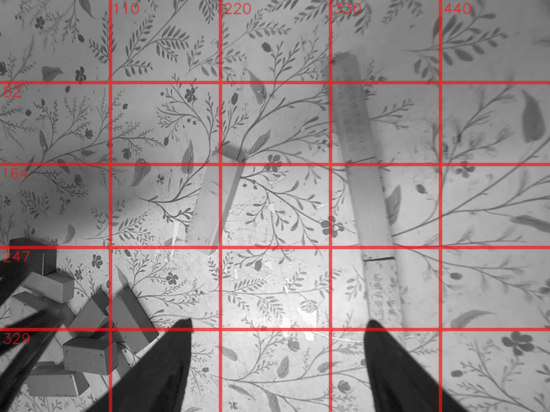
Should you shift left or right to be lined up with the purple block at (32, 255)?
left
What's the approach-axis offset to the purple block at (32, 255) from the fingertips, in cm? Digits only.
16.4
